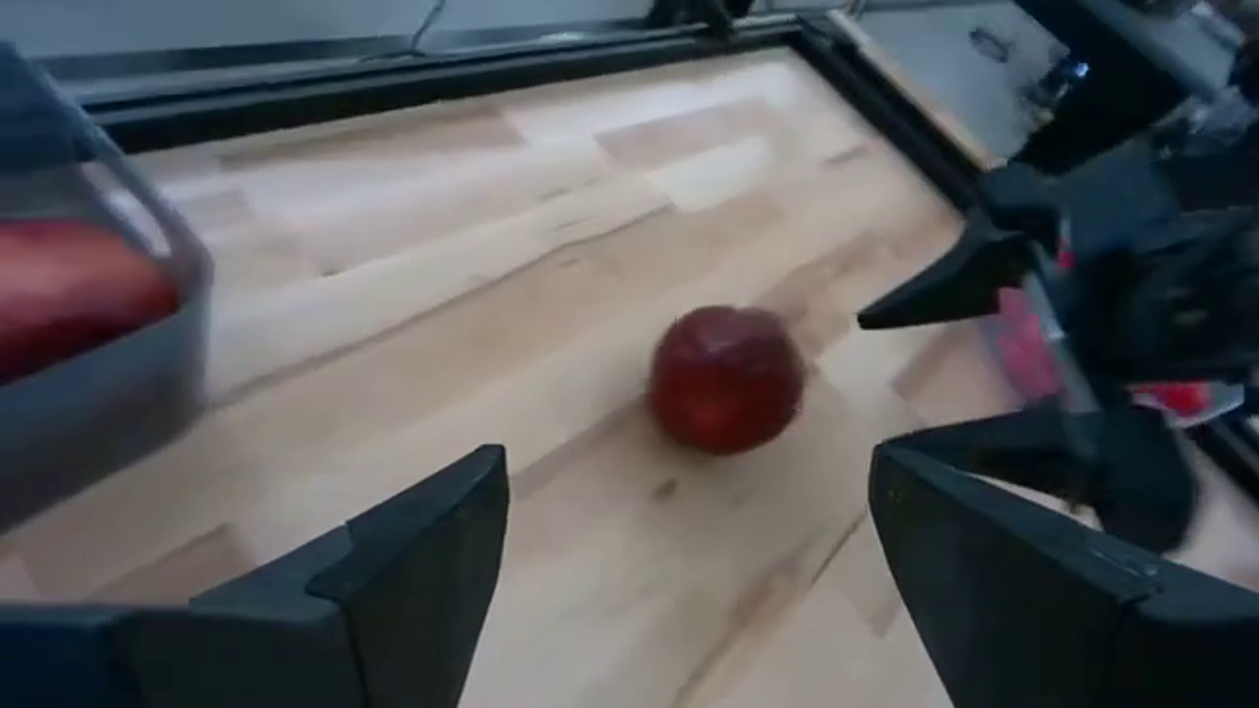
(1) How far does the camera sit from the dark red apple at (728, 362)? In inches, please. Format: JSON
Solution: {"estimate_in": 11.3}
(2) What's the dark red apple at (728, 362)'s width? In inches, please. Format: JSON
Solution: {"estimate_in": 2.9}
